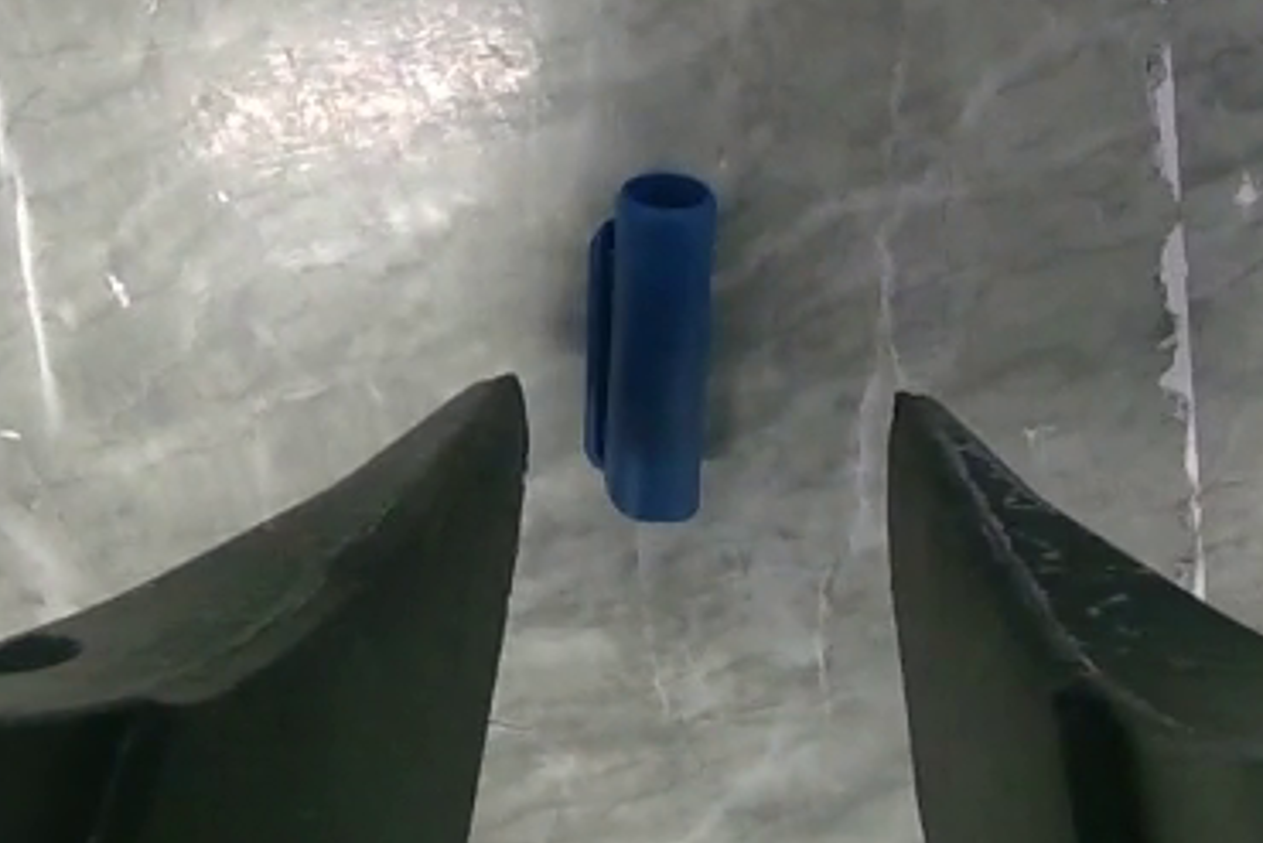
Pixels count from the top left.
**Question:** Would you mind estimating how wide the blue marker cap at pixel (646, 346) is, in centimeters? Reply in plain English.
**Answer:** From the image, the width of the blue marker cap at pixel (646, 346) is estimated at 1.5 centimeters.

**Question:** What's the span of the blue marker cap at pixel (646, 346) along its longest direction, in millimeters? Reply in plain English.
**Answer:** In the real world, the longest dimension of the blue marker cap at pixel (646, 346) is about 42 millimeters.

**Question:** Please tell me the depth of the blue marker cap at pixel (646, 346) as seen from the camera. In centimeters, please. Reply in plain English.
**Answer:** The estimated depth of the blue marker cap at pixel (646, 346) from the camera is 15.0 centimeters.

